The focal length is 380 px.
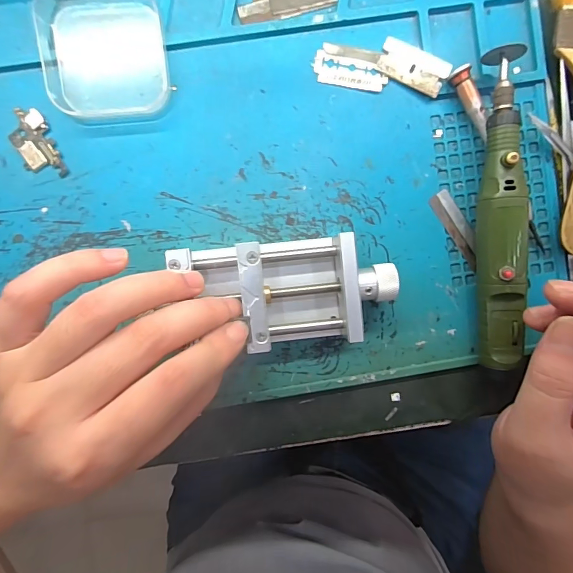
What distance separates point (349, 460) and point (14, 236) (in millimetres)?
440

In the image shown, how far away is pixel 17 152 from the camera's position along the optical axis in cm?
21.4

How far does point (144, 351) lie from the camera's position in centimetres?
15.1

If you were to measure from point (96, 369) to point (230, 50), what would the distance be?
186 millimetres

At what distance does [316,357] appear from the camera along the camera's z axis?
226mm

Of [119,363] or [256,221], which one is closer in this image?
[119,363]

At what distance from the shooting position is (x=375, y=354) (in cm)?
22.7

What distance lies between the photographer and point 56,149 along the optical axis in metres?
0.214

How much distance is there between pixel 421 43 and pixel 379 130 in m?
0.054

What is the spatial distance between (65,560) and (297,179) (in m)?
1.327

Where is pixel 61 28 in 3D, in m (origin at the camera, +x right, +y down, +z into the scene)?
(-0.122, -0.140, 0.204)

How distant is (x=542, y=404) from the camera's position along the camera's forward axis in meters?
0.170

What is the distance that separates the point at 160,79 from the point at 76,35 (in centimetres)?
4.8

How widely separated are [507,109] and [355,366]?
164 mm

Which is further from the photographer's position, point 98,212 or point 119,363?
point 98,212

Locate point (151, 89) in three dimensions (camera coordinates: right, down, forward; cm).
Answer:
(-7.7, -11.2, 21.4)

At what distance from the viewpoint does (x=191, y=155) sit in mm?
218

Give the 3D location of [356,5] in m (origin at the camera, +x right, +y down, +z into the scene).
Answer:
(0.040, -0.159, 0.214)

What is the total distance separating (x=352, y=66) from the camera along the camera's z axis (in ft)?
0.715

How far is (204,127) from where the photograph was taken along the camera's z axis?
0.218 m
